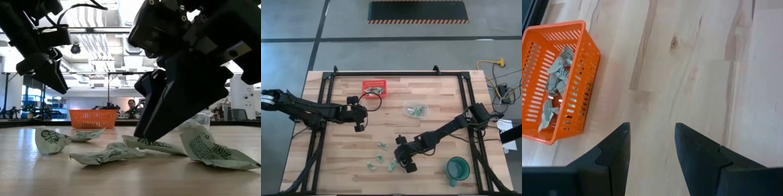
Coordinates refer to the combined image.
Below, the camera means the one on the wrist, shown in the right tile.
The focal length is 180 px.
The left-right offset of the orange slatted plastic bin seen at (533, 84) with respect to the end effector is 16.9cm left.
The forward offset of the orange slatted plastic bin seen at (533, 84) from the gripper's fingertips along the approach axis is 16.1cm.
